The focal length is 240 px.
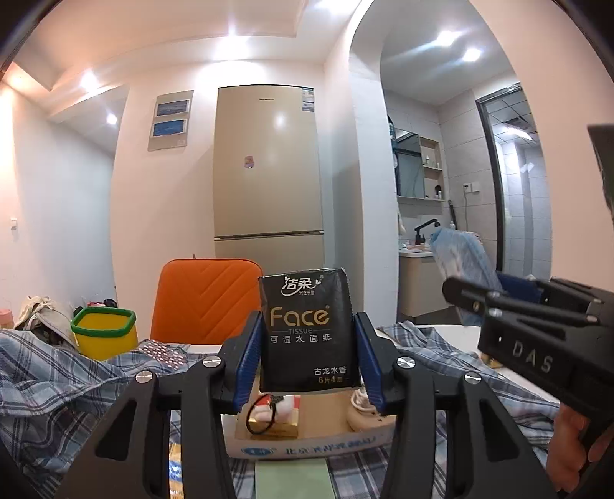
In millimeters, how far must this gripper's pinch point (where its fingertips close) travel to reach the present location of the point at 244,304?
421

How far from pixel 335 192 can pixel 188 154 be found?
109.8 centimetres

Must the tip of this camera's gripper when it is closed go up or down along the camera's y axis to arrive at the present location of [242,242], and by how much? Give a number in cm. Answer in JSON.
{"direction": "up", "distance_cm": 9.8}

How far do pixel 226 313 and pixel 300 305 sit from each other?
0.47m

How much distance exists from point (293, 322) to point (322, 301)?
17mm

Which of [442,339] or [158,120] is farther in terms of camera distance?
[158,120]

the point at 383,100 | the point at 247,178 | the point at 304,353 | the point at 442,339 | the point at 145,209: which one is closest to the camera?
the point at 304,353

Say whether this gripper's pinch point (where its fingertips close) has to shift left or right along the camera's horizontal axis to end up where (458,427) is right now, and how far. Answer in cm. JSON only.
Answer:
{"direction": "right", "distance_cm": 4.8}

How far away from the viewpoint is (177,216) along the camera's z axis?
1424 millimetres

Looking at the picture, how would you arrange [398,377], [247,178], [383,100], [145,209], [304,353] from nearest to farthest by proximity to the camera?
[398,377] < [304,353] < [247,178] < [383,100] < [145,209]

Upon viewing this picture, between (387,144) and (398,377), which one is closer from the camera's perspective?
(398,377)

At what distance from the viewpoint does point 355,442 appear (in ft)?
0.59

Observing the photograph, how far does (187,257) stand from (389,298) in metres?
1.33

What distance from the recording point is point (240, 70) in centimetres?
141.2

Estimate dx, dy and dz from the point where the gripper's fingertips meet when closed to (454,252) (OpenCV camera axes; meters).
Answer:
(0.106, -0.038, 0.015)

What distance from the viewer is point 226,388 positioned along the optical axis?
0.215 ft

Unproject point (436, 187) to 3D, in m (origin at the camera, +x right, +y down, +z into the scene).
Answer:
(1.190, -0.628, 1.859)

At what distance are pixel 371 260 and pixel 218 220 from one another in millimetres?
839

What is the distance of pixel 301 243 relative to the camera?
1120 mm

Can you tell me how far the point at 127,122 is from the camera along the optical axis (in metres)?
1.24

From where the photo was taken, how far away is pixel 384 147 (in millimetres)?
1267

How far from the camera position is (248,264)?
55.0 cm

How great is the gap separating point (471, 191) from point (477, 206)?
0.16 metres

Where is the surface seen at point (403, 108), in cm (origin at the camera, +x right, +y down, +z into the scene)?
(92.0, -138.9, 177.0)

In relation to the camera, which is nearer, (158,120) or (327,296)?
(327,296)

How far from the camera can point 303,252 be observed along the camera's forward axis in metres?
1.12

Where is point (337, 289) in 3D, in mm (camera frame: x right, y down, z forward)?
(16, 17, 117)
